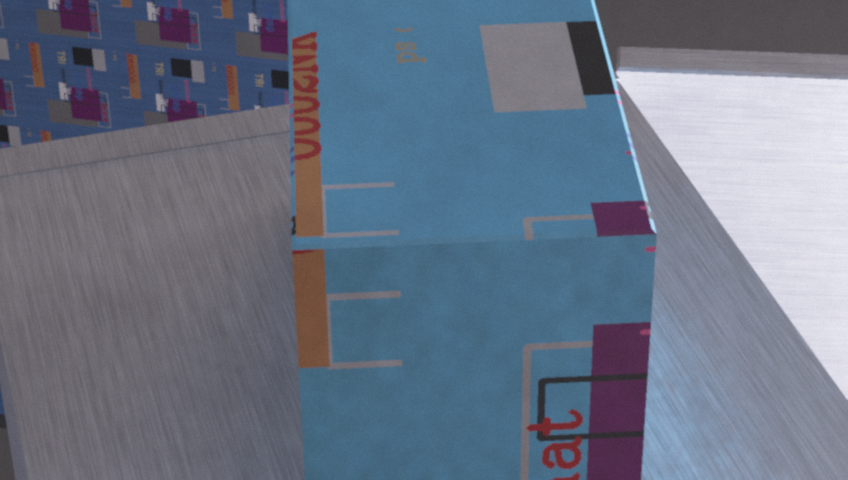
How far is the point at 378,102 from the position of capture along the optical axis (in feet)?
1.372

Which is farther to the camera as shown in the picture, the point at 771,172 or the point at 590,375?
the point at 771,172

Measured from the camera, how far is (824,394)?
1.630 feet

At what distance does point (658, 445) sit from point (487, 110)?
0.350ft

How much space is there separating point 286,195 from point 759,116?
0.494 ft

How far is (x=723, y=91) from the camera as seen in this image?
0.624 metres

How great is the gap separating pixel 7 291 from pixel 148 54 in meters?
0.525

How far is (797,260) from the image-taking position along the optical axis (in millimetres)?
656

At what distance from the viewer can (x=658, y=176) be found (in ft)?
1.886

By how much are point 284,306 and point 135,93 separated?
21.81 inches

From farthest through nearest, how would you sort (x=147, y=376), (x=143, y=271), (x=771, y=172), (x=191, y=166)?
(x=771, y=172)
(x=191, y=166)
(x=143, y=271)
(x=147, y=376)

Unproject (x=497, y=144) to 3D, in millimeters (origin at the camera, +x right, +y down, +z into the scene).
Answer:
(14, -18, 405)

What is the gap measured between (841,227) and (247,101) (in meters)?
0.461

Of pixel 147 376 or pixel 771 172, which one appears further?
pixel 771 172

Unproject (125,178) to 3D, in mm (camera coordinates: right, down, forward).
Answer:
(-81, -17, 577)

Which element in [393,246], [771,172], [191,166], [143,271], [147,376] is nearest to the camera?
[393,246]

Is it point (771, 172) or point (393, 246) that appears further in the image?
point (771, 172)

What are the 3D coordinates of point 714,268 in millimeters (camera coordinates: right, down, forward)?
(74, 7, 539)

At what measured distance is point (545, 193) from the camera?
391mm

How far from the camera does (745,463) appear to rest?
1.565 feet

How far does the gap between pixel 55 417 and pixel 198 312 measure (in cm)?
5.0

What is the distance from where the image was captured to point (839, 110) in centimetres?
62.4

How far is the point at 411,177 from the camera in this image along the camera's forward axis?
1.299ft
